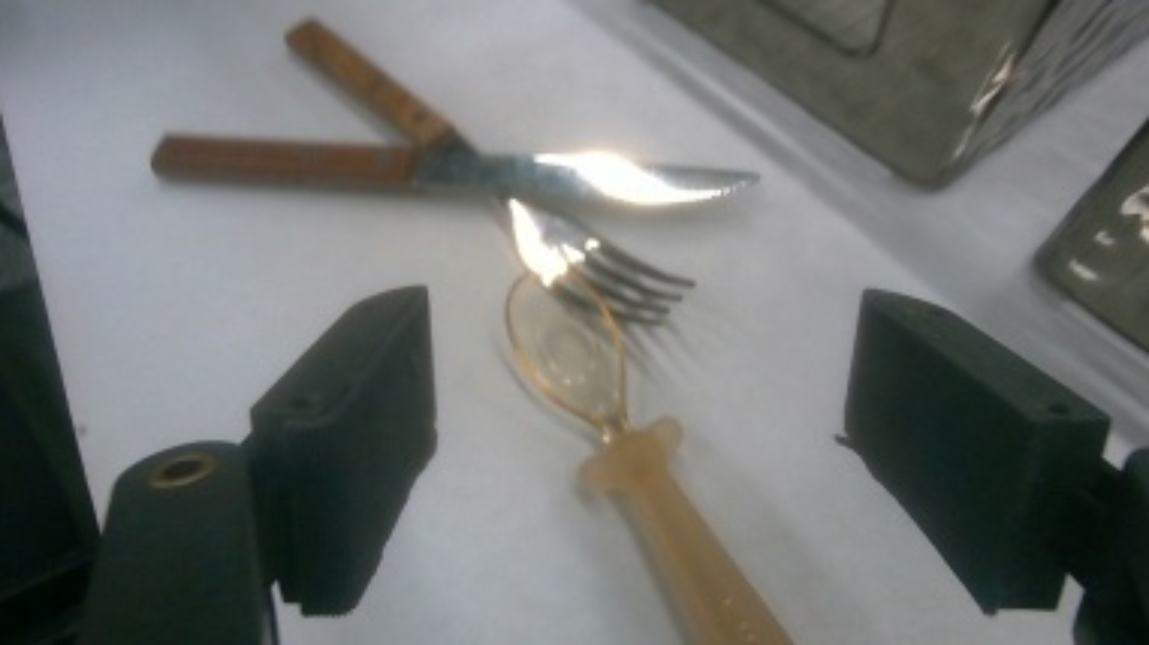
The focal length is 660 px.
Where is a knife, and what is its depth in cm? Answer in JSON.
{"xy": [574, 176], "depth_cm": 21.0}
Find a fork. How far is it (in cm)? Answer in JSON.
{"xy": [565, 254], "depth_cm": 20.1}
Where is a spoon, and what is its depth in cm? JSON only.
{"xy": [565, 336], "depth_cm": 18.7}
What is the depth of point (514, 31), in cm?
26.3
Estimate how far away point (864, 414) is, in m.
0.096
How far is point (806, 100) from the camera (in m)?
0.222
